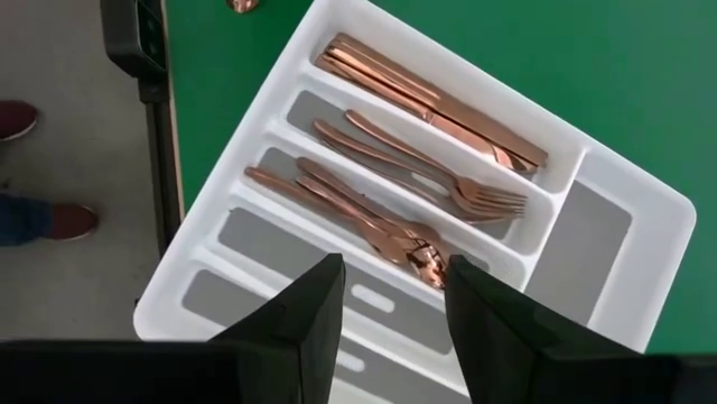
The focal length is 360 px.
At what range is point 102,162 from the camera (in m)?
1.169

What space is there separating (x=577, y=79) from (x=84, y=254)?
1373 millimetres

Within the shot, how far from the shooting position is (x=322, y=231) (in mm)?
301

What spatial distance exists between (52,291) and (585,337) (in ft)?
4.863

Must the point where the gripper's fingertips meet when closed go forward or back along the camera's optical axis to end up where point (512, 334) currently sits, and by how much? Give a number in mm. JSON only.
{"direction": "back", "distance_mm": 43}

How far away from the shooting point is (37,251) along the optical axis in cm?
112.2

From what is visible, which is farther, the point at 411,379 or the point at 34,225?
the point at 34,225

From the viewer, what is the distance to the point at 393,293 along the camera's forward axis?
32.1cm

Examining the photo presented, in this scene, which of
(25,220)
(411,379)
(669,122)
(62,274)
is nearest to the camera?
(411,379)

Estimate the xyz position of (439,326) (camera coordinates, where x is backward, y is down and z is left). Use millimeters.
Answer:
(-324, 109, -72)

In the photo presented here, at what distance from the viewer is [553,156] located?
0.327 metres

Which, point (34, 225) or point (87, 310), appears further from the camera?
point (87, 310)

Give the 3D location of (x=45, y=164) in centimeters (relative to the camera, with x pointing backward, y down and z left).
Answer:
(-115.0, -12.7, 101.0)

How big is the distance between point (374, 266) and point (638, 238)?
262mm

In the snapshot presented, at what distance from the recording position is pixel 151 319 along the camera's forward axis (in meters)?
0.257

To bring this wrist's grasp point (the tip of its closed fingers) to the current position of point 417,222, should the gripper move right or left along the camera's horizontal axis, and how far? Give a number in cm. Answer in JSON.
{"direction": "right", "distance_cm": 3.8}

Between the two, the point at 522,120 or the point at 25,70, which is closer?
the point at 522,120

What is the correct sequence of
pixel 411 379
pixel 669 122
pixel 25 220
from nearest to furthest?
pixel 411 379
pixel 669 122
pixel 25 220

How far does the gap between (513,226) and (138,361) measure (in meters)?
0.331

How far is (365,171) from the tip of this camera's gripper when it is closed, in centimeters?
19.7

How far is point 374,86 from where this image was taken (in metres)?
0.320

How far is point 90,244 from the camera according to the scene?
1.143 m

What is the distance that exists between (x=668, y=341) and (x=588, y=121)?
242 mm

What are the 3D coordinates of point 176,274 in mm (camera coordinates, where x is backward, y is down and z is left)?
(-274, 53, 140)

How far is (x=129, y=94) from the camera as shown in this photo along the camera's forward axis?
1198 mm

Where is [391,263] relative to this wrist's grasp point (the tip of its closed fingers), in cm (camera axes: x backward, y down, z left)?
(-19.1, 3.0, -1.6)

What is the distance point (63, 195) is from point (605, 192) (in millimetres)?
1436
